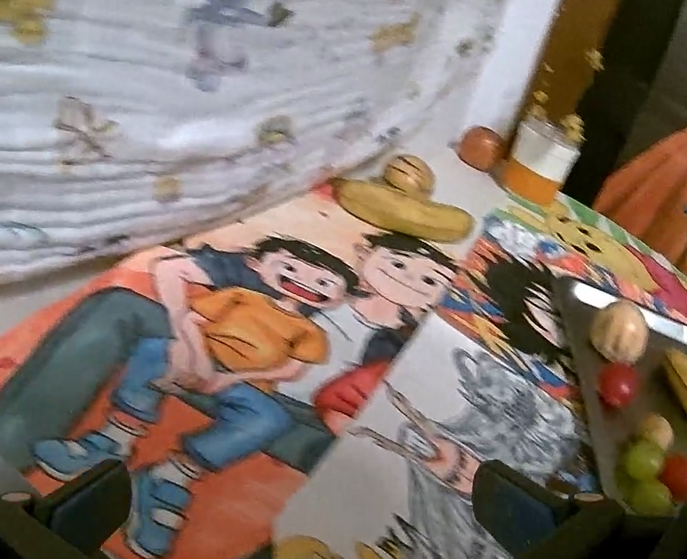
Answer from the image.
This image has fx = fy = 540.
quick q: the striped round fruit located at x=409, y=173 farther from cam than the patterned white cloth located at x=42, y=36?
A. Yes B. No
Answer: A
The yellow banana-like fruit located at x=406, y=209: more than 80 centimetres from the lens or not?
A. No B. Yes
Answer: A
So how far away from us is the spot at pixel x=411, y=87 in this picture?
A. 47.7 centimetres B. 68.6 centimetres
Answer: A
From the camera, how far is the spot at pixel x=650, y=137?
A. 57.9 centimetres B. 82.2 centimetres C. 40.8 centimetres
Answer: B
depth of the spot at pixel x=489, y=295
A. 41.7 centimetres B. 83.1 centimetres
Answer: A
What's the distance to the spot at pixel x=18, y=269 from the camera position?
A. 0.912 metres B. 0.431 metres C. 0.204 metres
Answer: C
